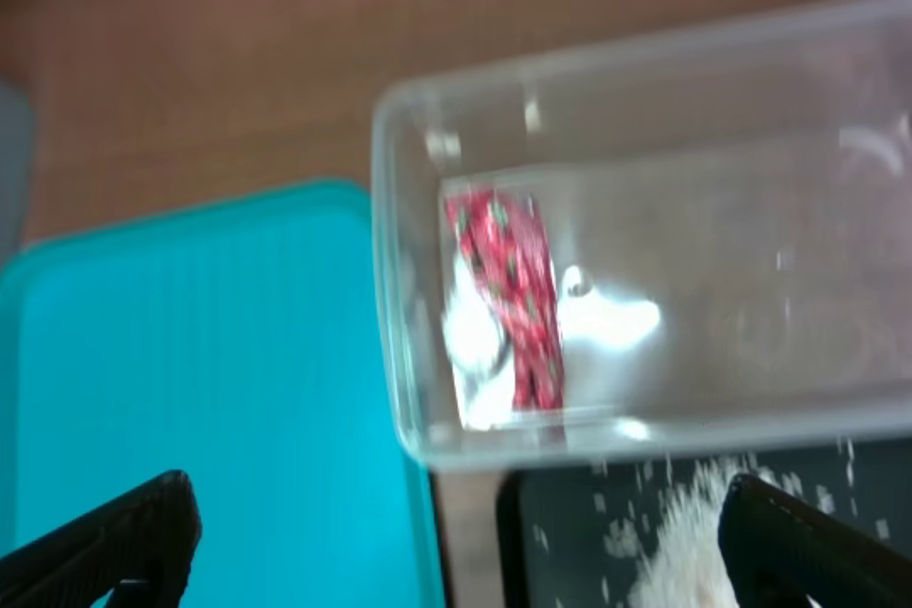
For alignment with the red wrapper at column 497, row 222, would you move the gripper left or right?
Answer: It's right for the red wrapper at column 497, row 222.
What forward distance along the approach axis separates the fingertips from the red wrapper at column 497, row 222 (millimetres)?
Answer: Looks like 231 millimetres.
